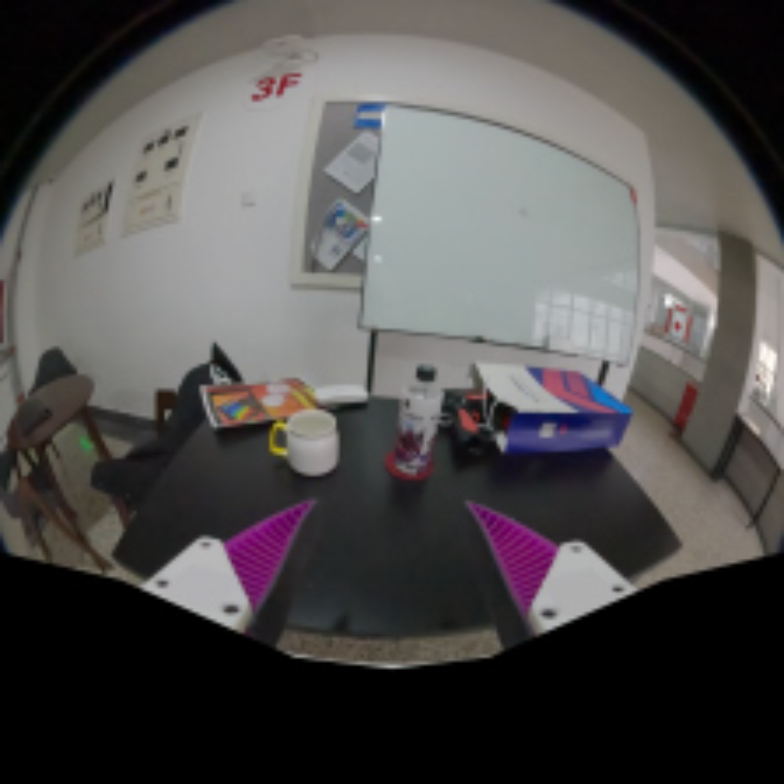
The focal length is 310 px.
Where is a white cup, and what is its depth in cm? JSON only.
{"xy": [313, 446], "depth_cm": 46.7}
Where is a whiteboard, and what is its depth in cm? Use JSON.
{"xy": [484, 229], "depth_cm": 93.0}
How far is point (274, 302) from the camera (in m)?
1.390
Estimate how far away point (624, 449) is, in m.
2.180
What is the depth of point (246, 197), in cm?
114.5
